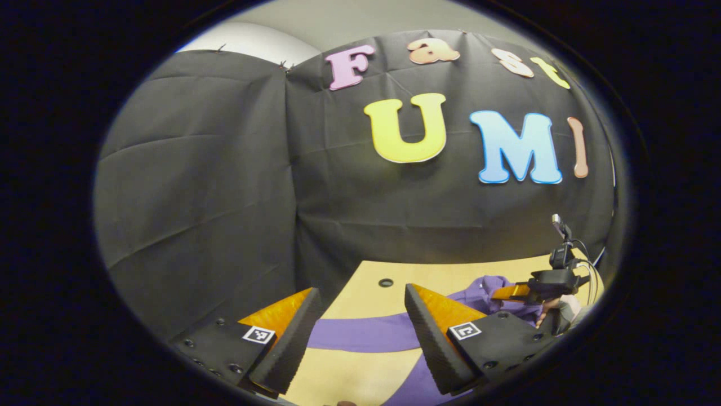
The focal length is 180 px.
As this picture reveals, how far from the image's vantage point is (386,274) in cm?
109.0

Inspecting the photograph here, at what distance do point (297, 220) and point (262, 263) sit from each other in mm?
531

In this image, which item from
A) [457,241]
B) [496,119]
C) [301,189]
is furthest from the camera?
[301,189]

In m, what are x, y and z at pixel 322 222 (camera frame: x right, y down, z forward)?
(-0.289, 0.136, 1.387)

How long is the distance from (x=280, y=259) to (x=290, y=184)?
2.611 ft

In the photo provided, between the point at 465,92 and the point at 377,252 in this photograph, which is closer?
the point at 465,92

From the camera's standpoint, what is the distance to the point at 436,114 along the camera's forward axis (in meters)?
0.870

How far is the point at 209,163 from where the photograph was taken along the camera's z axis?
904mm

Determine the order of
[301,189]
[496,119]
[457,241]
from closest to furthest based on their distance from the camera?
[496,119] < [457,241] < [301,189]

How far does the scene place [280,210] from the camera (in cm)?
148.5

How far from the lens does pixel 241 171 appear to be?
3.767ft

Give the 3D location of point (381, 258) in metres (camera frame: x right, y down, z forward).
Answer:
(0.156, 0.417, 1.237)

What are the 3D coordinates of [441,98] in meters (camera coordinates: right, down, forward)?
(0.500, -0.752, 0.824)

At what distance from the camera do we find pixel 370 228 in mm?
1218

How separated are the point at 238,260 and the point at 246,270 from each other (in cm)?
12.3

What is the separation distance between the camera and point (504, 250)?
81.1 centimetres

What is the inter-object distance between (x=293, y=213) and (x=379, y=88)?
1418 millimetres

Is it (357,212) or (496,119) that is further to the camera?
(357,212)

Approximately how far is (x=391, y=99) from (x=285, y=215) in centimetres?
137.2

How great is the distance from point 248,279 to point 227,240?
412mm

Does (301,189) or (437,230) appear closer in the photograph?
(437,230)

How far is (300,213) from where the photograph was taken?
1471mm

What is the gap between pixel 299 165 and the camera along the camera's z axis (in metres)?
1.392
